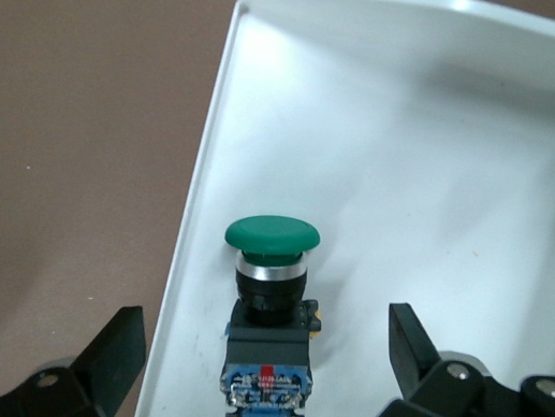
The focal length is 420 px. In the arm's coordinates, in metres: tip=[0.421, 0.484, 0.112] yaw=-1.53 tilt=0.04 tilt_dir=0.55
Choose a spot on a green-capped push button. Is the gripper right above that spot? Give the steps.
Green-capped push button: pixel (271, 240)
Where the gripper would land: (266, 312)
Gap right in the image ≈ 0.003 m
Gap up in the image ≈ 0.031 m
Image right, in the arm's axes = (cos(yaw), sin(yaw)) = (cos(-1.53), sin(-1.53)) = (0.041, -0.999)
Image up, in the arm's axes = (-sin(yaw), cos(yaw)) = (0.999, 0.041)
Move = gap right * image right + gap up * image up = 0.003 * (0.041, -0.999) + 0.031 * (0.999, 0.041) = (0.031, -0.002) m
Target = tip + move = (0.421, 0.484) + (0.031, -0.002) = (0.452, 0.482) m
Length of the move = sqrt(0.031^2 + (-0.002)^2) = 0.031 m
Lined up (within 0.02 m)? 0.031 >= 0.02, so no
